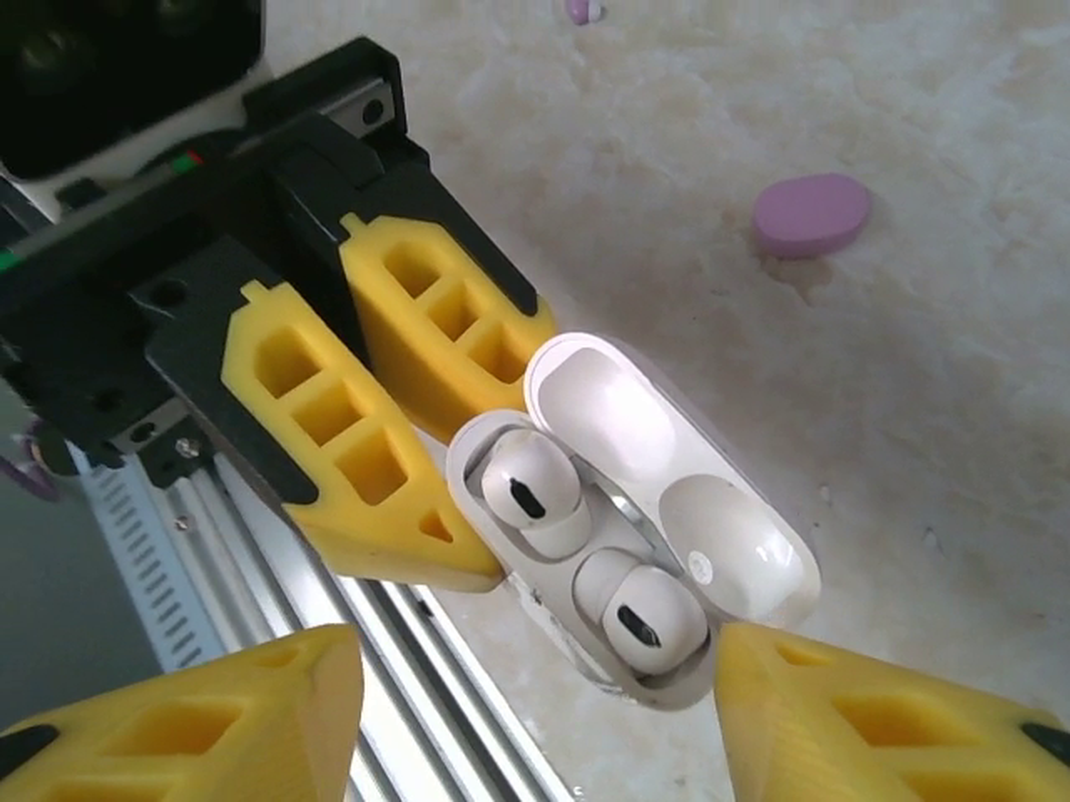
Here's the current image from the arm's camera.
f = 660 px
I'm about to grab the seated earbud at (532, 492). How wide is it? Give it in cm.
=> 1.4
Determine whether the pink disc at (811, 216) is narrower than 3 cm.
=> no
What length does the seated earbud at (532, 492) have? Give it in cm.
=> 2.1
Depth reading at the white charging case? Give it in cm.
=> 10.6
